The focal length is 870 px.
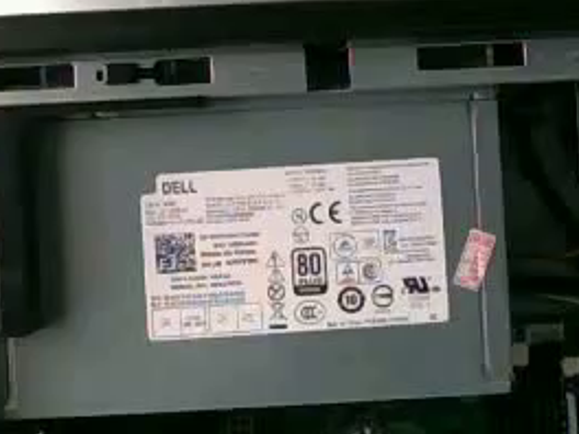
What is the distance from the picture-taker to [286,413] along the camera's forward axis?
0.369 metres

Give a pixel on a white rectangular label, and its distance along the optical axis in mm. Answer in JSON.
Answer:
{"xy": [299, 253], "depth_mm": 225}

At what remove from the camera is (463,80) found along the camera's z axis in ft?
0.706

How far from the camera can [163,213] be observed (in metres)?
0.223

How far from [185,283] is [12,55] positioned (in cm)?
7.1

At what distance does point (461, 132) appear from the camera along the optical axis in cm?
22.4

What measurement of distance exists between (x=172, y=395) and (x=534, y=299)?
19.9cm

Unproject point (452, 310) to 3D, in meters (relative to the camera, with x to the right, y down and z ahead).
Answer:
(0.042, 0.024, 0.227)

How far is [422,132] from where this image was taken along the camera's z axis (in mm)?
224

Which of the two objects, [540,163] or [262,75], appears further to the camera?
[540,163]

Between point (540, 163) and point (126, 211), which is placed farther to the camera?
point (540, 163)

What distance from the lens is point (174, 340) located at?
22.5 cm

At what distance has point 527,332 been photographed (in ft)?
1.209

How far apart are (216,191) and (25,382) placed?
0.069m

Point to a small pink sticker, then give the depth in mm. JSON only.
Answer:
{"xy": [477, 257], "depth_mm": 226}

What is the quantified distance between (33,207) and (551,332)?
0.234 meters

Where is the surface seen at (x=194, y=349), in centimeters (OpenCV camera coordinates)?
(-2.4, 3.4, 22.6)

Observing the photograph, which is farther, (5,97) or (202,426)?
(202,426)

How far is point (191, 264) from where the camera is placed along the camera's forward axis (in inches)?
8.83
